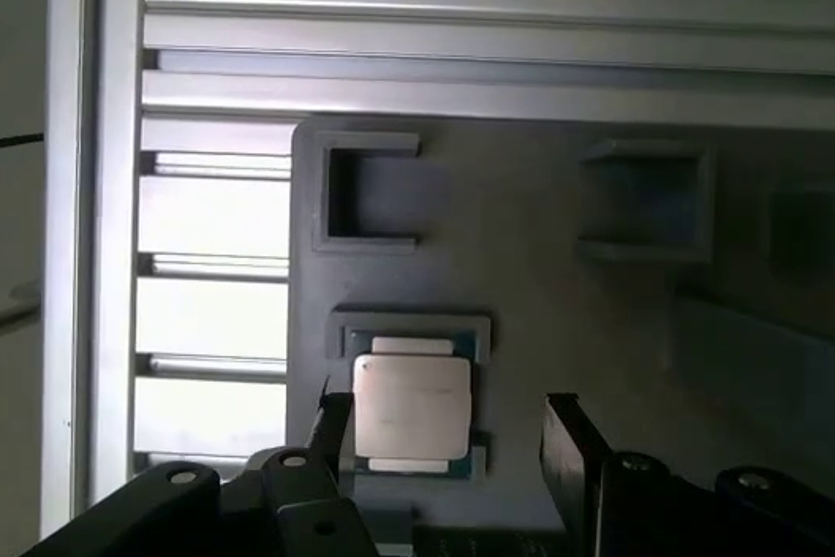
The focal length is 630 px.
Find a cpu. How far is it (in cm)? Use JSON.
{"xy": [413, 407], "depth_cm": 22.1}
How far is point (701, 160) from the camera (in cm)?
19.4
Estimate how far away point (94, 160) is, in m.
0.24
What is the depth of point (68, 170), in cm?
24.0
